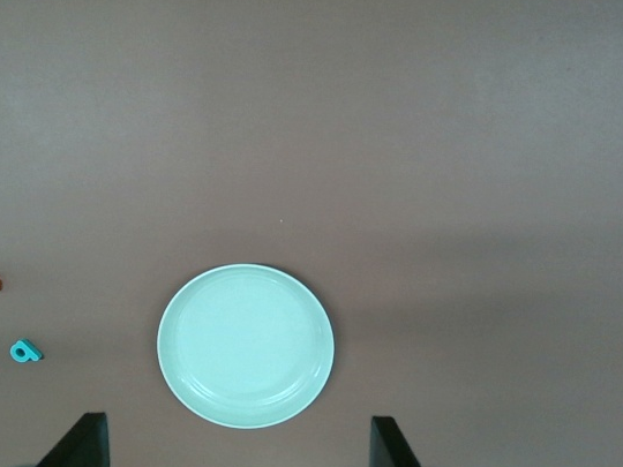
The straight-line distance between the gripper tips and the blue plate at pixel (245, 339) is thirty-six centimetres.
